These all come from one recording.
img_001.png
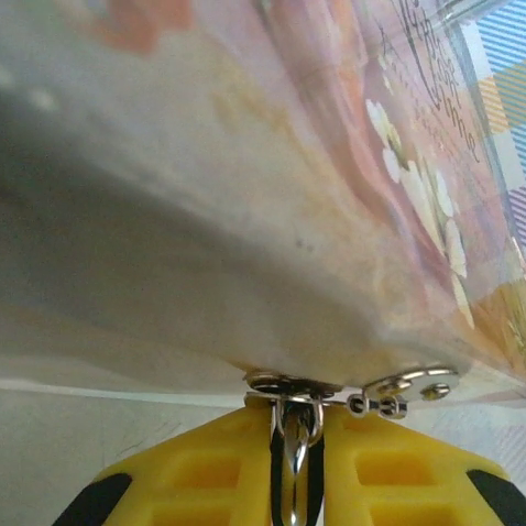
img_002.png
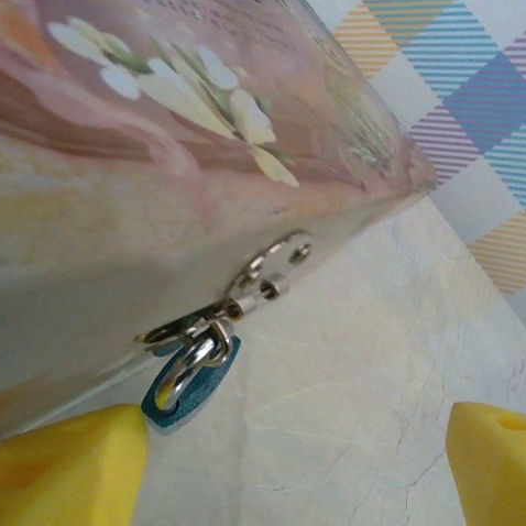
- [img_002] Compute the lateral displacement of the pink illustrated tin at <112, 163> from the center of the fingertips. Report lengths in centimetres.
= left: 2.2
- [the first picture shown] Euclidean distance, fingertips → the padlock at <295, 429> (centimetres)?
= 1.6
